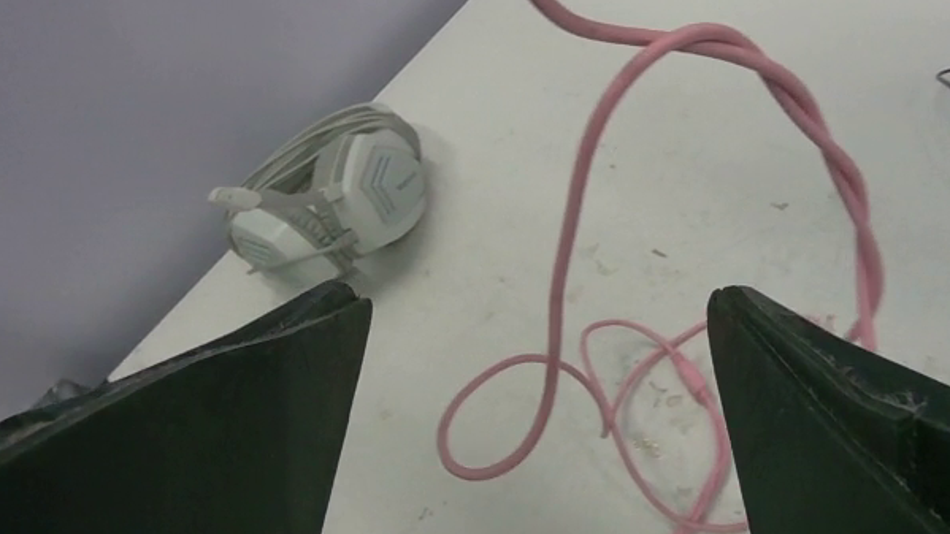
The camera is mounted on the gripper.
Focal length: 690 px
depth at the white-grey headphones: 51.9 centimeters.
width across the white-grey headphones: 17.1 centimeters.
